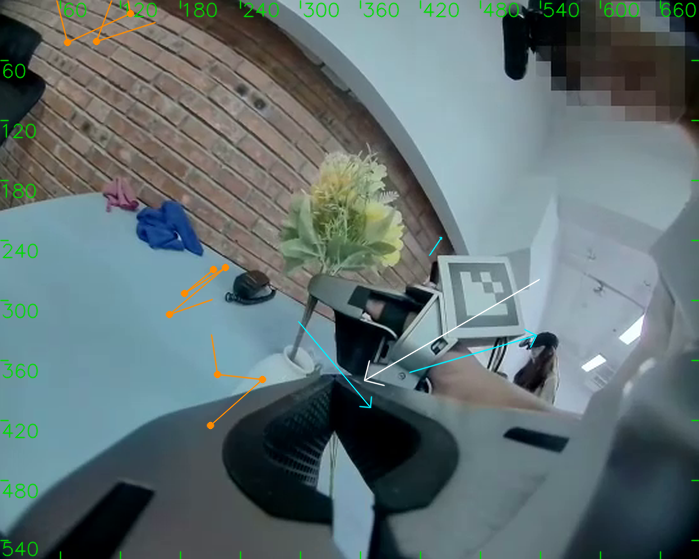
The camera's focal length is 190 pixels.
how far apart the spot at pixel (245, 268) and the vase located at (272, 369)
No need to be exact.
0.51 meters.
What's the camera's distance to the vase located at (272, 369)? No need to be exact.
0.17 meters.
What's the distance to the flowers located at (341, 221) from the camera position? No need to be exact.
0.19 meters.
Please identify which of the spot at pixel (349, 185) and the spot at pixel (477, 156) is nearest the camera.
The spot at pixel (349, 185).
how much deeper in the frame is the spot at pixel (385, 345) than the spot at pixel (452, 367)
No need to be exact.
0.05 meters.
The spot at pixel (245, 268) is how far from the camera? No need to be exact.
0.59 meters.
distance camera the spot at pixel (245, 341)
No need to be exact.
0.32 meters.
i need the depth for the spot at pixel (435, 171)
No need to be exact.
0.60 meters.
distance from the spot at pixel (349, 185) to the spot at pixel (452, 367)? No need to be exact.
0.19 meters.
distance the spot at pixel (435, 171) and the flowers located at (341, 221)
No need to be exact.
0.61 meters.
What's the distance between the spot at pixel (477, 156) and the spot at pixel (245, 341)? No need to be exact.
1.05 meters.
